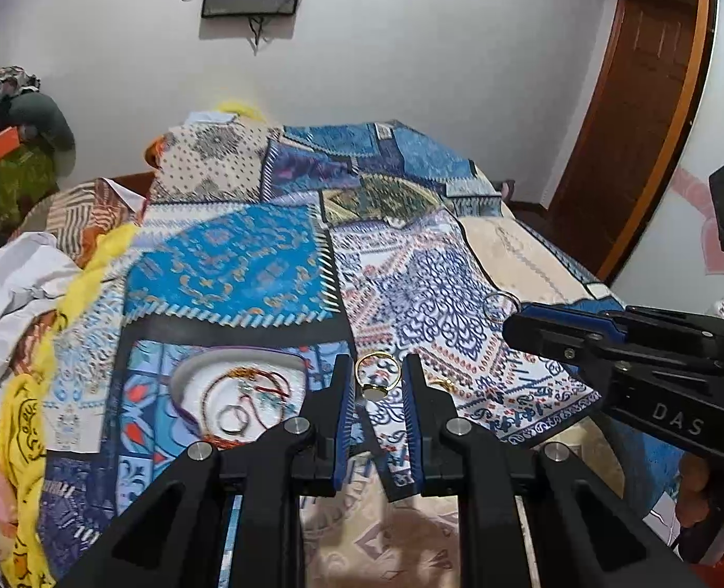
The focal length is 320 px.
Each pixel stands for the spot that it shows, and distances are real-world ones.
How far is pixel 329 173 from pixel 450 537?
2.271 ft

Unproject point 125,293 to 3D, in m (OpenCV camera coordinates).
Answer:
(-0.239, 0.002, 0.259)

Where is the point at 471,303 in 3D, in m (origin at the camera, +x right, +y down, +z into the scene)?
(0.098, 0.009, 0.277)

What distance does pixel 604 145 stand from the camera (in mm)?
1385

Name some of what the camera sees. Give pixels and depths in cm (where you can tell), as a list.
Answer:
- gold ring [374,393]
- bed [233,272]: 31.4 cm

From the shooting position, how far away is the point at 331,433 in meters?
0.079

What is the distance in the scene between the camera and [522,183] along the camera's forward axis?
6.292ft

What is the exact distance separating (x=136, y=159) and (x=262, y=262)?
1433mm

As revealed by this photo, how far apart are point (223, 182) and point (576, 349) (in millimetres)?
588

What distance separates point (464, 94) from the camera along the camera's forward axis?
54.91 inches

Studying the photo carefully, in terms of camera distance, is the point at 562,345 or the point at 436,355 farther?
the point at 436,355

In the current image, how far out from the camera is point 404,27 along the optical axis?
3.561ft

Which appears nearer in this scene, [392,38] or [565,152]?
[392,38]

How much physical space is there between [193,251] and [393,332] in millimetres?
230

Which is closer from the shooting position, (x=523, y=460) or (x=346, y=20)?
(x=523, y=460)

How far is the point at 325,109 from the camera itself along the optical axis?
4.330 ft

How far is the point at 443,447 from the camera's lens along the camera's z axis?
0.241ft

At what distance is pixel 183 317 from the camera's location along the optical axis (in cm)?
25.1
